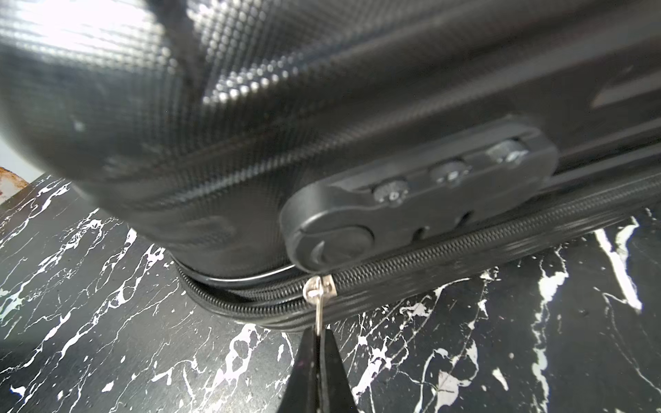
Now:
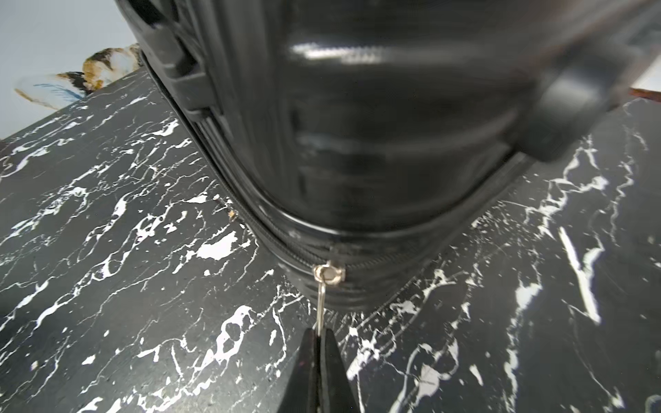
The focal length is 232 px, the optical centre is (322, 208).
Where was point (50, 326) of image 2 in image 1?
[73, 356]
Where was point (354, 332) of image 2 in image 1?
[363, 341]
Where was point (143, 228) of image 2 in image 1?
[152, 253]
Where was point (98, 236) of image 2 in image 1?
[113, 265]
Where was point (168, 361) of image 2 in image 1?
[181, 383]
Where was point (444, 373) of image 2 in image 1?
[464, 380]
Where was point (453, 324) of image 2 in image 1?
[470, 325]
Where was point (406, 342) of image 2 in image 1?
[420, 348]
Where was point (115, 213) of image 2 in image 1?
[127, 241]
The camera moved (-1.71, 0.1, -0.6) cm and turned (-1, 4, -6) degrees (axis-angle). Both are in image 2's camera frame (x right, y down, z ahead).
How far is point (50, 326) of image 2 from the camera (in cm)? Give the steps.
Same point in image 1: (73, 356)
Lens distortion: small, but non-square pixels can throw off triangulation
Depth: about 21.5 cm
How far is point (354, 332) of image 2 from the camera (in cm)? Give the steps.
Same point in image 1: (363, 341)
Lens distortion: small, but non-square pixels can throw off triangulation
Depth: about 19.0 cm
